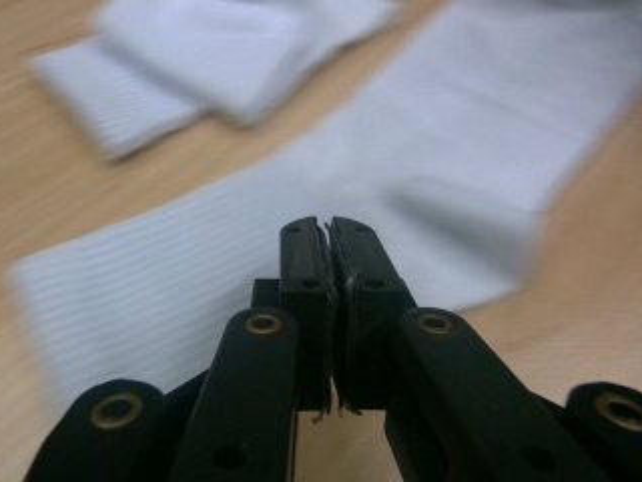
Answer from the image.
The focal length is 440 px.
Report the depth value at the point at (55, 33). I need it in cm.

It's 19.6 centimetres away.

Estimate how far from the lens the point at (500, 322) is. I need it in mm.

About 134 millimetres.

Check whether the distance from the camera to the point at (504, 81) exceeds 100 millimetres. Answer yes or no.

yes

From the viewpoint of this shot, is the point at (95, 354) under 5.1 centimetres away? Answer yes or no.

no

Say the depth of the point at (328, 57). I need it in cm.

I'd say 18.8 centimetres.

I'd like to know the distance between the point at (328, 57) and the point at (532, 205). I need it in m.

Close to 0.102 metres.

